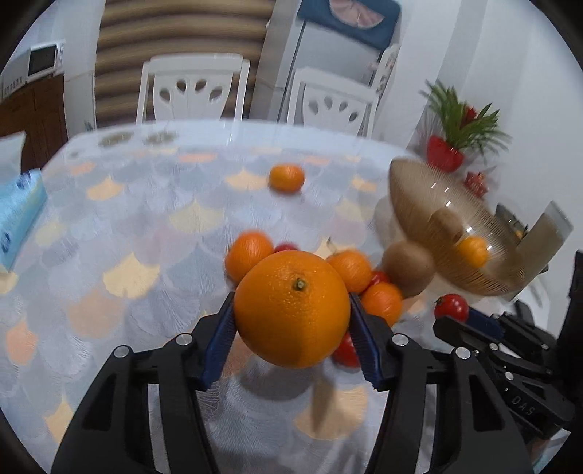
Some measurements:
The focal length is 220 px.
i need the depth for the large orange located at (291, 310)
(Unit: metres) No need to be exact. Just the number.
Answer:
0.08
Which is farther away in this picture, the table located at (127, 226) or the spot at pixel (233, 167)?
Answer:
spot at pixel (233, 167)
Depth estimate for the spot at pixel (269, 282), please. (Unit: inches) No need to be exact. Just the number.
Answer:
4
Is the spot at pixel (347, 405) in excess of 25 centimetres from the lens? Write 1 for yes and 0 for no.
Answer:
0
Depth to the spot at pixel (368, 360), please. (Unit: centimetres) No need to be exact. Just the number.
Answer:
8
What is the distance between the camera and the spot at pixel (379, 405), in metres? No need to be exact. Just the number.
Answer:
0.13
